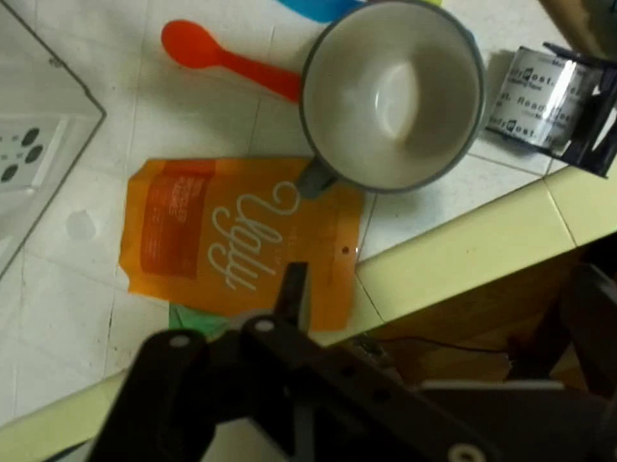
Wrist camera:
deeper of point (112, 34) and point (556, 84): point (112, 34)
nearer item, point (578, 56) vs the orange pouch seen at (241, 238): point (578, 56)
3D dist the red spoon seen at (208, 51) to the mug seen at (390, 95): 15 centimeters
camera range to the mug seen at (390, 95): 30 centimeters
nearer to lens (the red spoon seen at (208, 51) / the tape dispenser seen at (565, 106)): the tape dispenser
